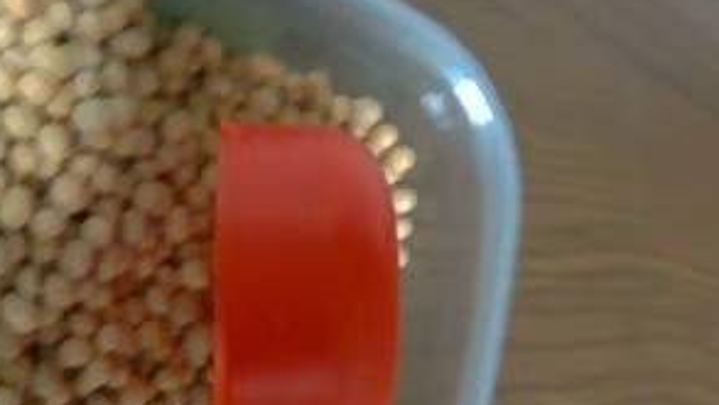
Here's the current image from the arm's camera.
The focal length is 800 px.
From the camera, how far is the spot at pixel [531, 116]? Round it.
Roughly 12 in from the viewpoint.

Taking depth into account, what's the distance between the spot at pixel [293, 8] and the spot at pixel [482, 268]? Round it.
~3 in

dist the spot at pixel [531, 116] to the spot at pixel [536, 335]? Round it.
Somewhere around 3 in.

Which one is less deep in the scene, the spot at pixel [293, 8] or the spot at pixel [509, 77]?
It looks like the spot at pixel [293, 8] is nearer.

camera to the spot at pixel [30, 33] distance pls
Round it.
About 5 in from the camera.

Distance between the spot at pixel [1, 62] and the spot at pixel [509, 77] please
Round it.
My estimate is 8 in.

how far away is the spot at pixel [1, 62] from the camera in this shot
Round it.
5 in or so.

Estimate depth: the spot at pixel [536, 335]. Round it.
The spot at pixel [536, 335] sits about 12 in away.

